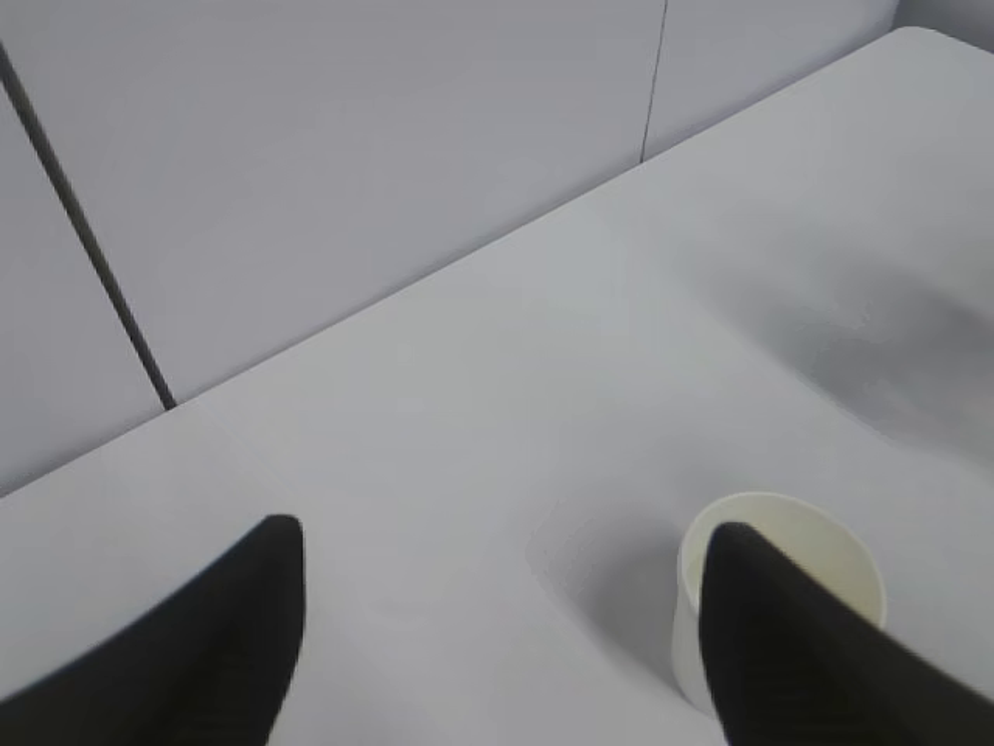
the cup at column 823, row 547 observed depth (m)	0.307
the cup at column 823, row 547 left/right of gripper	right
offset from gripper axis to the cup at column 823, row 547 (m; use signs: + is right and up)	0.126, -0.113
